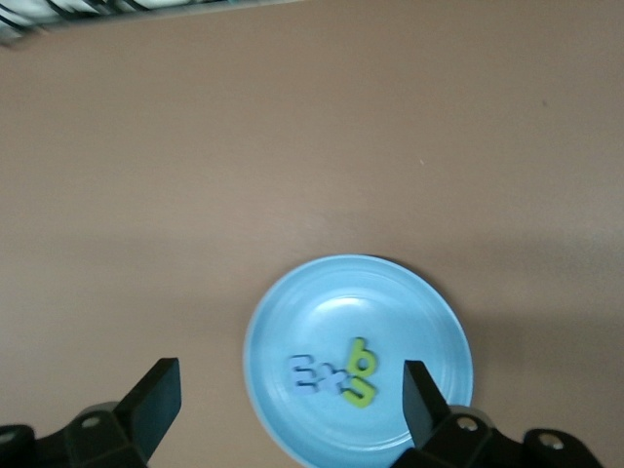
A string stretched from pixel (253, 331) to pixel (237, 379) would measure 6.6cm.
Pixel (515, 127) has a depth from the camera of 32.1cm.
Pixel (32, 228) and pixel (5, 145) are 11.3cm apart.
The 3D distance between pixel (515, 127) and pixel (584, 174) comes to 6.7cm.
